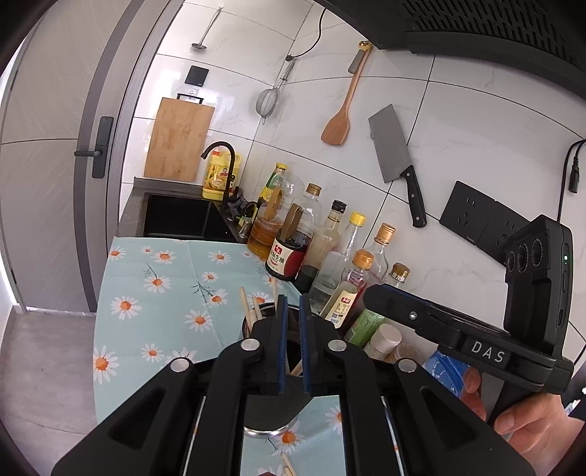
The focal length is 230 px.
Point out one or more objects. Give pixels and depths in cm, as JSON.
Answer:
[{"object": "cleaver", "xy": [397, 165], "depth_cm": 42.3}]

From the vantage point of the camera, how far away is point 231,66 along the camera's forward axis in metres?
0.759

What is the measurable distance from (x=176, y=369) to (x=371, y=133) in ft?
1.854

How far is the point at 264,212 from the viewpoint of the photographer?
0.643 m

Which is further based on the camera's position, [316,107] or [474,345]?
[316,107]

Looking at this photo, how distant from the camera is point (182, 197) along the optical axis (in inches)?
35.75

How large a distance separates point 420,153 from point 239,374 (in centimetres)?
49.0

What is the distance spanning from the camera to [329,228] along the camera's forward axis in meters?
0.526

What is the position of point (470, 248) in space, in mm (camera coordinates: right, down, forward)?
(311, 5, 312)

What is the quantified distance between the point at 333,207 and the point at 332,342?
452 millimetres

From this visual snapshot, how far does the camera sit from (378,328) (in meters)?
0.392

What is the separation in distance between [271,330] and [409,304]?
0.095 m

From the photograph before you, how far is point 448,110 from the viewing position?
0.323 meters

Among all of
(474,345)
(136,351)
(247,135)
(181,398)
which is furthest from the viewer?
(247,135)

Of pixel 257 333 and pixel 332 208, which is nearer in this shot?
pixel 257 333

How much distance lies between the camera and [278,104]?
86.1 centimetres

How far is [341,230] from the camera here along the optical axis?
0.546 m

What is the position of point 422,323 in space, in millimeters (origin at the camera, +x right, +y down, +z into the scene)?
(81, 49, 121)
